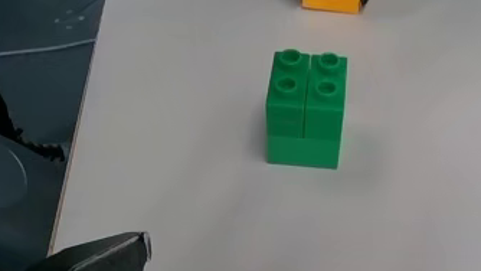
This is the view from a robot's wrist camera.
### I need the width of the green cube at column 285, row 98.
About 1.4 cm

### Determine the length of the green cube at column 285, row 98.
About 3.5 cm

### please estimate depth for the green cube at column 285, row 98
About 21.6 cm

